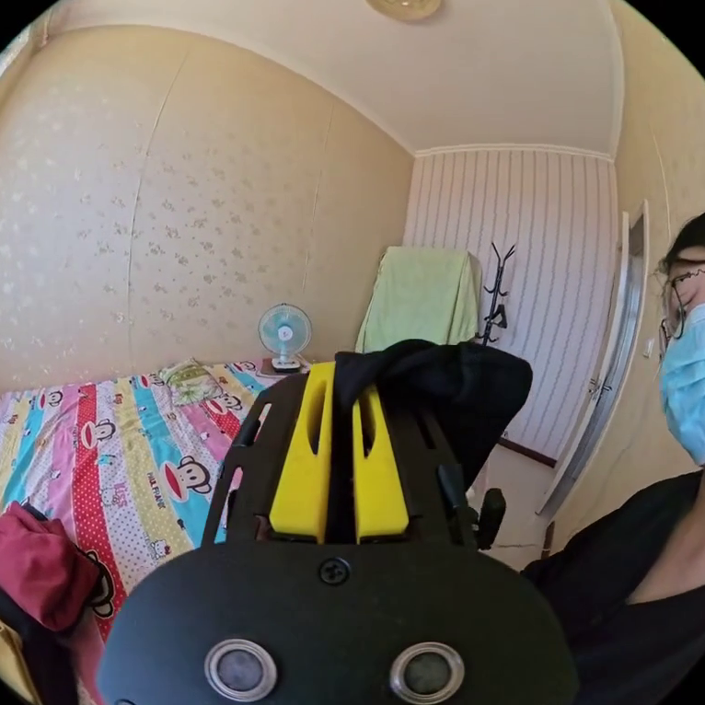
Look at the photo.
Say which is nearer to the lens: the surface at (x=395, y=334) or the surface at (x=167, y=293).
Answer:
That's the surface at (x=167, y=293).
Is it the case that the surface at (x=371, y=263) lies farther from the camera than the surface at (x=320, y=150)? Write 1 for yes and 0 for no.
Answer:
1
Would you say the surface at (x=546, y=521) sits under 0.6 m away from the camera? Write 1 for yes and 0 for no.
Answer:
0
